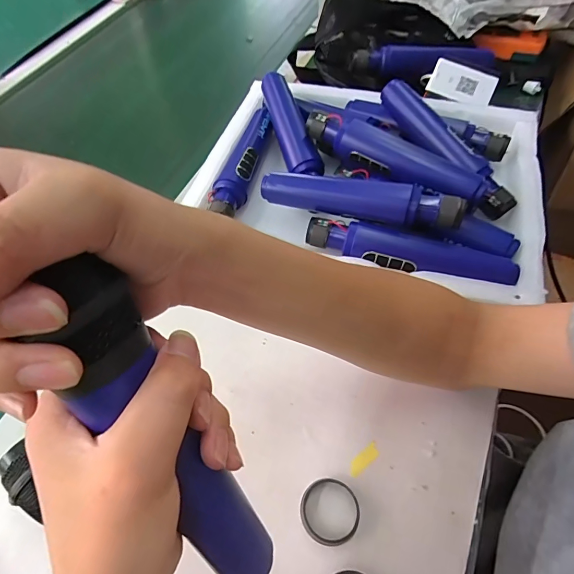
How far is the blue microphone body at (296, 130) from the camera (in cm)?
44.9
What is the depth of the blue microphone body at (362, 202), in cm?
37.1
